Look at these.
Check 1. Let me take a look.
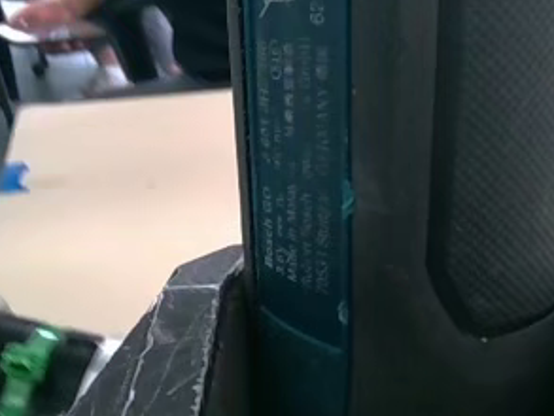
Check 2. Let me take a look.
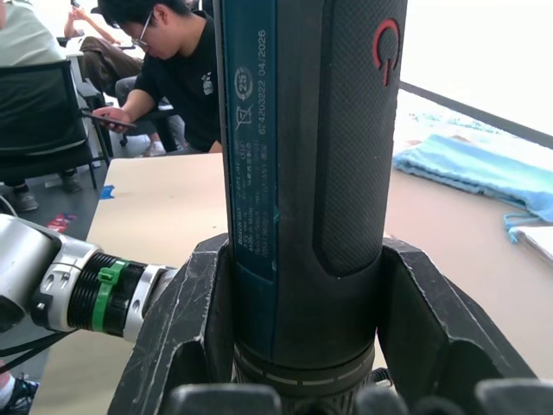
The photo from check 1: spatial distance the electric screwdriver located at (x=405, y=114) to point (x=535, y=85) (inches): 0.5
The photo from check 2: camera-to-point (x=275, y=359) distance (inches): 3.0
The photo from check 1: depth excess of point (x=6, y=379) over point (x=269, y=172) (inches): 7.0
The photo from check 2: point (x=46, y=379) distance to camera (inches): 10.8
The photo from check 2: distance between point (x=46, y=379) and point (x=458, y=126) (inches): 37.9
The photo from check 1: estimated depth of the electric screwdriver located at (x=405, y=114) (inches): 2.4
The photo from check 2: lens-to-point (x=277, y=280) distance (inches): 2.8
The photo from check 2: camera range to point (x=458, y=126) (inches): 35.2
